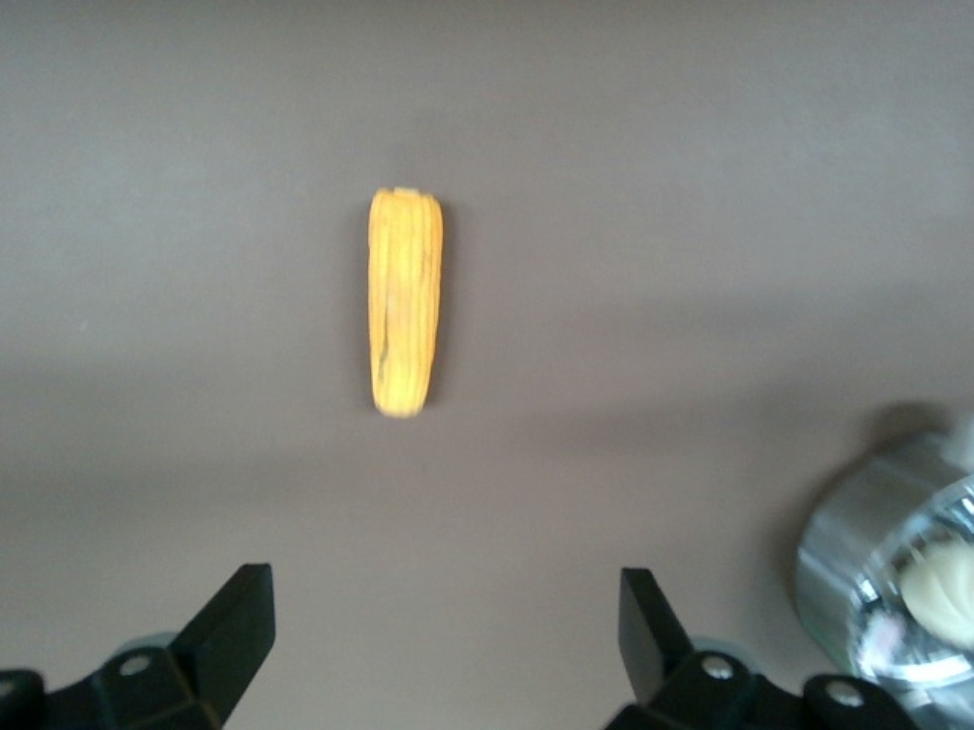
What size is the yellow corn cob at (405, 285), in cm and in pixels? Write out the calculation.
Real size ≈ 15.5 cm
Endpoints: (405, 189), (405, 415)
Apparent size = 415 - 189 = 226 px
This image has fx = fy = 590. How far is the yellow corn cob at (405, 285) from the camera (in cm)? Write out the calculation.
Distance = focal length * real size / apparent size = 590 * 15.5 / 226 = 40.5 cm
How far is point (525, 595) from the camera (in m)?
0.49
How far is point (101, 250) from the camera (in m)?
0.42
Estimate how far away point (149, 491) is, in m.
0.46
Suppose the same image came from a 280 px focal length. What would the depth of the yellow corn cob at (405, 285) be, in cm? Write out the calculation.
Distance = focal length * real size / apparent size = 280 * 15.5 / 226 = 19.2 cm
